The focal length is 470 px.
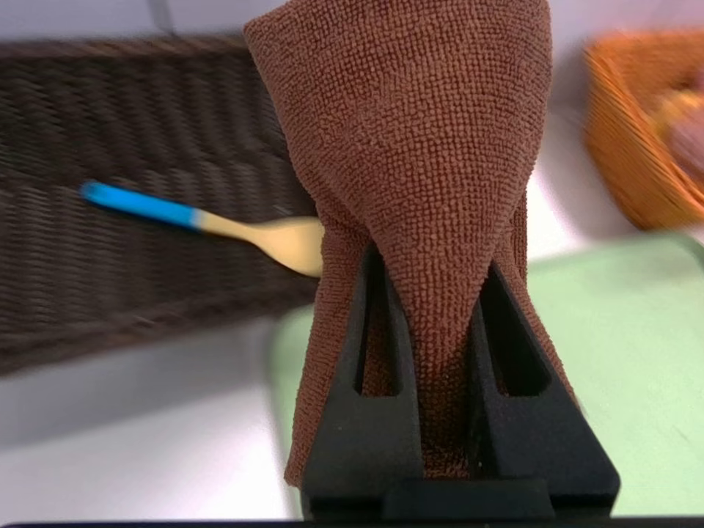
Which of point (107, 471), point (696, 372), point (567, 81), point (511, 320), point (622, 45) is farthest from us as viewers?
point (567, 81)

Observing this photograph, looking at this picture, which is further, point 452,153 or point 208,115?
point 208,115

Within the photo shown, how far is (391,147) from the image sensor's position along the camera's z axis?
0.317ft

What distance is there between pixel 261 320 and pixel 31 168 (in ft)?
0.643

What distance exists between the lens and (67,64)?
11.70 inches

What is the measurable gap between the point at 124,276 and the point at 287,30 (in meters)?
0.273

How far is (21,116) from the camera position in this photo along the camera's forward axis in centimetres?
31.6

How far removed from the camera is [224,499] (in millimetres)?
286

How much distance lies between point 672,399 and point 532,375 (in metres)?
0.332

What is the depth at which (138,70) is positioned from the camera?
1.021 ft

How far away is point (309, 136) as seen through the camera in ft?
0.365

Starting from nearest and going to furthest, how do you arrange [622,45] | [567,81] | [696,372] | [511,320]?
[511,320] → [696,372] → [622,45] → [567,81]

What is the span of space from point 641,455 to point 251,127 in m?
0.371

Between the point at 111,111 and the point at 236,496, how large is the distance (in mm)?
263

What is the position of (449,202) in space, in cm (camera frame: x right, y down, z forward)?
(2.0, -1.2, 9.4)

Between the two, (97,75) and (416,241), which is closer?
(416,241)

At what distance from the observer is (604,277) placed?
376mm

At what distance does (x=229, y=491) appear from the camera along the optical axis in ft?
0.947

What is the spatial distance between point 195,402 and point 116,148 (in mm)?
191

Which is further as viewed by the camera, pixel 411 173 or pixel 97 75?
pixel 97 75

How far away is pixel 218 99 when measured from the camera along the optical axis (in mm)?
342

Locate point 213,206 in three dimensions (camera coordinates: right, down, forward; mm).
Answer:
(-105, -44, 369)

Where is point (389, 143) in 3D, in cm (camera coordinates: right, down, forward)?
(0.8, -2.5, 9.7)
